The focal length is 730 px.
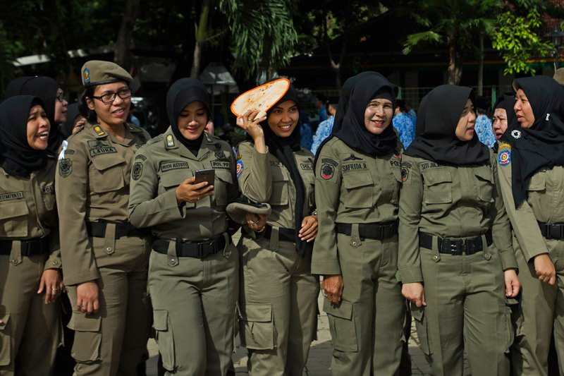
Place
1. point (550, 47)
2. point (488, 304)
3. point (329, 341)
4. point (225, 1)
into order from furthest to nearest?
point (550, 47) > point (225, 1) > point (329, 341) > point (488, 304)

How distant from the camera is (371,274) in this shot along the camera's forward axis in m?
4.26

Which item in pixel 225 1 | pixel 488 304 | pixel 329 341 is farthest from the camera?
pixel 225 1

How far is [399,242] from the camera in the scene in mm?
4277

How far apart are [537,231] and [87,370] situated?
2.73 meters

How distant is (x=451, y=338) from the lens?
13.9 feet

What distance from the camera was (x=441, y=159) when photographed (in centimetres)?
423

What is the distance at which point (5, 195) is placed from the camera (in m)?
4.20

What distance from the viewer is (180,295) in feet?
13.1

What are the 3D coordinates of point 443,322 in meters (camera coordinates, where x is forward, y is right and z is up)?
(4.22, 0.94, -0.78)

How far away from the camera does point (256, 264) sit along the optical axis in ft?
14.0

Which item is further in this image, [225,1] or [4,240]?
[225,1]

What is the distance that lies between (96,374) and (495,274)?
7.76 ft

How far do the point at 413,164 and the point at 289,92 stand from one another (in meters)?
0.86

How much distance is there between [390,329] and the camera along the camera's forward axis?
432cm

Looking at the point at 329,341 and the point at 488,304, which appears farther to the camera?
the point at 329,341

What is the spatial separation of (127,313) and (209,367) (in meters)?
0.62

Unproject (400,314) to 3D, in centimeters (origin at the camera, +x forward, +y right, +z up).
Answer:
(436, 71, -76)

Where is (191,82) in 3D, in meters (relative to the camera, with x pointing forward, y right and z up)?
(4.11, -0.51, 0.59)

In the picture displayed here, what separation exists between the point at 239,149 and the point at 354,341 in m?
1.33

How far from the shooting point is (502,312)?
418 cm

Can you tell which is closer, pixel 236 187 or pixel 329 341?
pixel 236 187

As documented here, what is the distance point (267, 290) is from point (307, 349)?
1.59 feet
